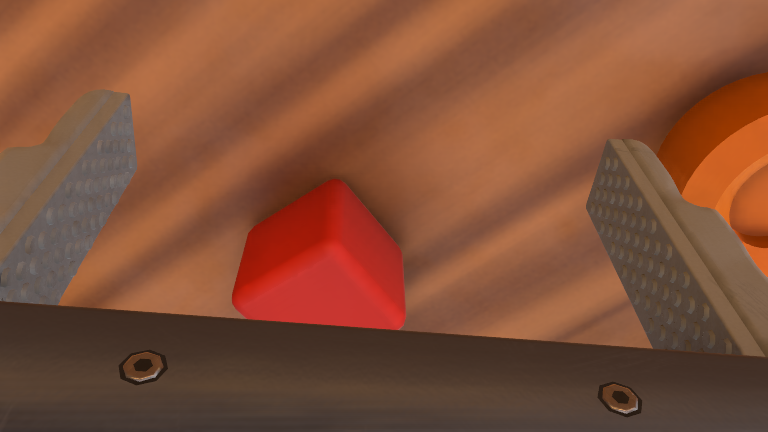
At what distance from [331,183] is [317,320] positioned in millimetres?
47

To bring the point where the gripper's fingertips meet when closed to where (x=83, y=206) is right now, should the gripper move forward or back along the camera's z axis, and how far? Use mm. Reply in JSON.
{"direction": "back", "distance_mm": 34}

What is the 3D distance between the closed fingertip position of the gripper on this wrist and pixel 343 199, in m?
0.064

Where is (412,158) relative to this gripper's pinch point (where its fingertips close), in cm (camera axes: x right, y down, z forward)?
(1.3, -0.5, 7.1)

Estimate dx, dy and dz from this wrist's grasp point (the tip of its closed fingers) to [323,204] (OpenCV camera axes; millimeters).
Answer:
(-16, 11, 59)

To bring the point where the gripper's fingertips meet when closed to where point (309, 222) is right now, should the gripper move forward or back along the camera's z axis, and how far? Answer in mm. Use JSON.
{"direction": "forward", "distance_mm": 56}

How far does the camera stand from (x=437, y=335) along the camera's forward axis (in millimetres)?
79

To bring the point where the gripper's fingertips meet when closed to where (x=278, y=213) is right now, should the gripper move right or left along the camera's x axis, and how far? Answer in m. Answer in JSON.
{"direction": "left", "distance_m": 0.034}

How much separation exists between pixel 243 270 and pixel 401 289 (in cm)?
5.3

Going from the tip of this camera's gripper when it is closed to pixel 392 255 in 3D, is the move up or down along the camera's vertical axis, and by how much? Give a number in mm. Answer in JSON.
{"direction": "down", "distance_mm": 29}

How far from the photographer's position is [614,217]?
0.152 meters

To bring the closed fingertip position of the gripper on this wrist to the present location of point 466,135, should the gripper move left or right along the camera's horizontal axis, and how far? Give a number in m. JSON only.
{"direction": "right", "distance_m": 0.031}

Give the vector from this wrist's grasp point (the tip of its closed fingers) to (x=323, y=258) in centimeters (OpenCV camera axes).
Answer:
(-1.5, 2.8, 4.1)

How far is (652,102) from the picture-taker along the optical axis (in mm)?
224

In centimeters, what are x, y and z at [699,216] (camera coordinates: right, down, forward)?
(6.2, 0.0, 13.3)

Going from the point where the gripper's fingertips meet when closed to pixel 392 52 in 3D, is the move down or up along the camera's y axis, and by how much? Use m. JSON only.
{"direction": "up", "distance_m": 0.036}

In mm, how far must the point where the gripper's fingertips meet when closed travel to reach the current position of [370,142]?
68

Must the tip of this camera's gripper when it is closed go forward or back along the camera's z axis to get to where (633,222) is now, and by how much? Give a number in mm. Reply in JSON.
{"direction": "back", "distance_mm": 21}

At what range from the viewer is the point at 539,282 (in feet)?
0.871

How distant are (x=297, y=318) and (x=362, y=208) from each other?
45 mm
